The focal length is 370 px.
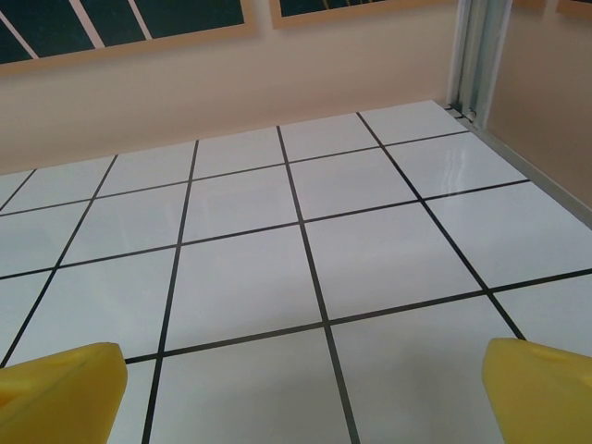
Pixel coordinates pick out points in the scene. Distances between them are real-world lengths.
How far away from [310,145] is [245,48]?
0.143 metres

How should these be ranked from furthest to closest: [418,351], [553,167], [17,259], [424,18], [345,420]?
1. [424,18]
2. [553,167]
3. [17,259]
4. [418,351]
5. [345,420]

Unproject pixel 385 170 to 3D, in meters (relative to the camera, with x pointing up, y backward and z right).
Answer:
(0.051, -0.340, 0.083)

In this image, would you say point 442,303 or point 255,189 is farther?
point 255,189

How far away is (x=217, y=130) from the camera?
0.469 m

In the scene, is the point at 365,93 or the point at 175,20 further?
the point at 365,93

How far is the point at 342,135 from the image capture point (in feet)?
1.335

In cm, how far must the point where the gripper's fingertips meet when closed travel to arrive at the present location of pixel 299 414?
10.2

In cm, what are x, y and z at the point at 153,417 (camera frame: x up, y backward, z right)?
(-9.8, -18.5, -7.3)

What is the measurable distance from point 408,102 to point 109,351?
47.9 centimetres

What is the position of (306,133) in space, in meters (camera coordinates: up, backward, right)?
(0.106, -0.422, 0.013)

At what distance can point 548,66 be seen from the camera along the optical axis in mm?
353

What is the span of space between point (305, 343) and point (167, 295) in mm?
105

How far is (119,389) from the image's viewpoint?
0.092 m

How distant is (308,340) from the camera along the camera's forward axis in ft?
0.687

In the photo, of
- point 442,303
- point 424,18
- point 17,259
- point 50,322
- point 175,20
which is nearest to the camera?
point 442,303

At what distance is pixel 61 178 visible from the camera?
414 millimetres

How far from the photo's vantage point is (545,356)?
77mm

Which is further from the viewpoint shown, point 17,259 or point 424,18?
point 424,18

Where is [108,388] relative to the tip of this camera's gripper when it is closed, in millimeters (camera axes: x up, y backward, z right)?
(-5, 6, -47)

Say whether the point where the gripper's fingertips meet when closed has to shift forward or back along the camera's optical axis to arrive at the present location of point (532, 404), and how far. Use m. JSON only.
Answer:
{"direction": "back", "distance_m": 0.018}

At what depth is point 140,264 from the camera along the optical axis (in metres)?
0.281

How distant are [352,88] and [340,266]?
29.6 centimetres

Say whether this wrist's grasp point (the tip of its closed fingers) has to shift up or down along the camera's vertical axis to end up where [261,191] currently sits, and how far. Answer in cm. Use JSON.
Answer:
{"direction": "up", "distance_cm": 6.6}

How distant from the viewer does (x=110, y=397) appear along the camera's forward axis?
0.087 meters

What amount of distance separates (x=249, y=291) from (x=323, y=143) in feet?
0.693

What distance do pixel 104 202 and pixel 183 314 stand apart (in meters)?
0.188
